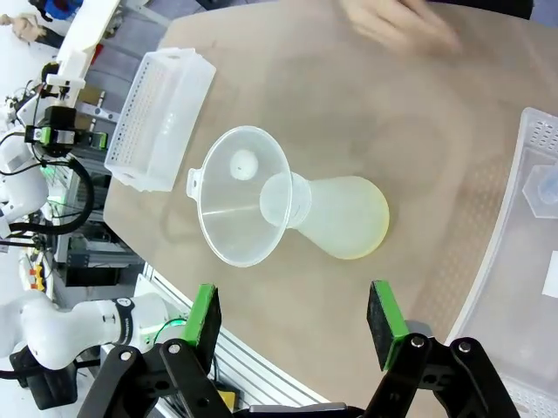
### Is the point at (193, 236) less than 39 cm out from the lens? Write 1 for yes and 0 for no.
0

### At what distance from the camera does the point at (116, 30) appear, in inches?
That's 121.3 in.

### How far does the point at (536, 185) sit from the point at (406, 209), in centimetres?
About 16.7 cm, straight-line.

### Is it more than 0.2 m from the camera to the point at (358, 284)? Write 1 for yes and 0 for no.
1

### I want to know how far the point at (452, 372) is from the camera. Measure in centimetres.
Looks like 8.6 cm.

